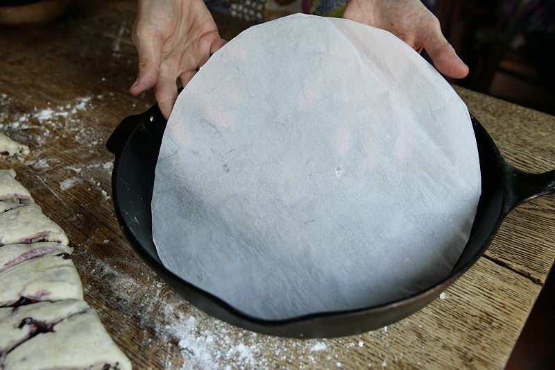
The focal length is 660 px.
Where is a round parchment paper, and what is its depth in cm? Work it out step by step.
Pixel: (316, 170)
Endpoints: (152, 203), (474, 139)
Size in pixels = √((474 - 152)² + (203 - 139)²) = 328 px
Physical size ≈ 26.9 cm
Distance = focal length × physical size / size in pixels = 660 × 26.9 / 328 = 54.1 cm
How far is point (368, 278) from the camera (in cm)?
50.3
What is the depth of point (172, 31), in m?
0.597
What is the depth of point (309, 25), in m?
0.550
